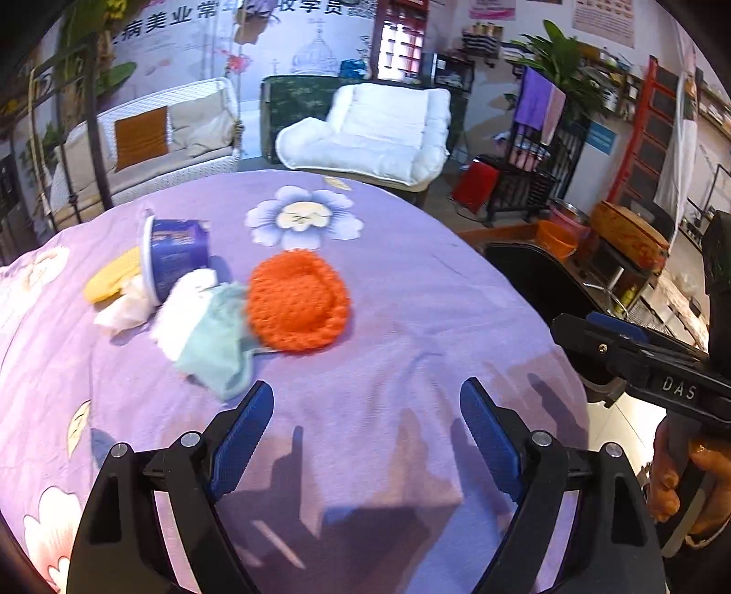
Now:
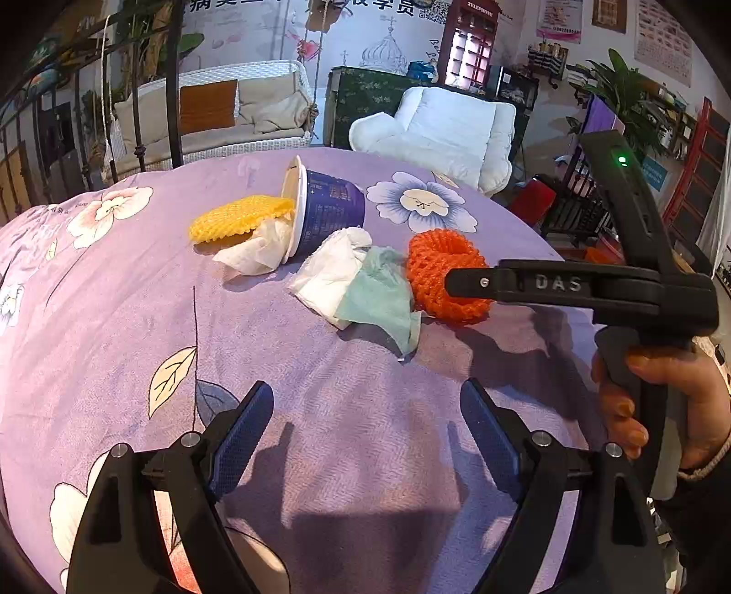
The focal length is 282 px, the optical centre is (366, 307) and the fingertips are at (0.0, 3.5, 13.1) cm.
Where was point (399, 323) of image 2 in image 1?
[227, 365]
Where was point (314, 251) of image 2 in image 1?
[165, 300]
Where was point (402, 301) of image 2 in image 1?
[232, 342]
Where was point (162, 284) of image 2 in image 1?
[72, 344]
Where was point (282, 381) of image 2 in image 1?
[143, 428]
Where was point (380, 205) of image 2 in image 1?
[255, 229]
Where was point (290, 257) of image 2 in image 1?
[156, 306]
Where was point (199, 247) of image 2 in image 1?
[97, 305]
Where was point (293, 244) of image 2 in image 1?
[150, 296]
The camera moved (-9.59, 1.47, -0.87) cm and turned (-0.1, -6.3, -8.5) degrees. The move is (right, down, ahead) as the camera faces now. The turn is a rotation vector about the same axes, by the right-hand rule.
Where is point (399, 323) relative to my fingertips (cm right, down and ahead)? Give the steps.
Match in image 1: (227, 365)
Lens distortion: too large to triangulate
Estimated depth ≈ 17.7 cm
Right of the camera = (x − centre x) × depth / focal length = (399 − 366) × 17.7 / 282 = 2.1 cm
Down from the camera = (y − centre y) × depth / focal length = (323 − 307) × 17.7 / 282 = 1.0 cm
Offset = (right, down, depth) − fingertips = (2.1, 1.0, 17.7) − (0.0, 3.5, 13.1) = (2.1, -2.5, 4.6) cm
If I closed now, would that point be between the fingertips? no
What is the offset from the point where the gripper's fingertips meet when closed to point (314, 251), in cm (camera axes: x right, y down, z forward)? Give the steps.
Match in image 1: (165, 300)
Lens distortion: too large to triangulate
Estimated depth ≈ 22.5 cm
Right of the camera ≈ -4.3 cm
Down from the camera ≈ -4.6 cm
Offset = (right, down, depth) − fingertips = (-4.3, -4.6, 22.5) − (0.0, 3.5, 13.1) = (-4.3, -8.1, 9.4) cm
If I closed now, would that point be between the fingertips? no
